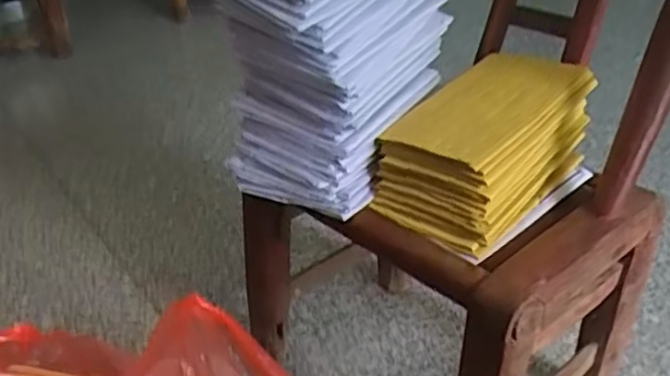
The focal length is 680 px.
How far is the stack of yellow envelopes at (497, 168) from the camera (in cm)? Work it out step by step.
Edges: (410, 229), (579, 64)
Actual size ≈ 24.2 cm
Size in the image = √((579 − 410)² + (229 − 64)²) = 236 px
Distance = focal length × actual size / size in the image = 680 × 24.2 / 236 = 69.7 cm
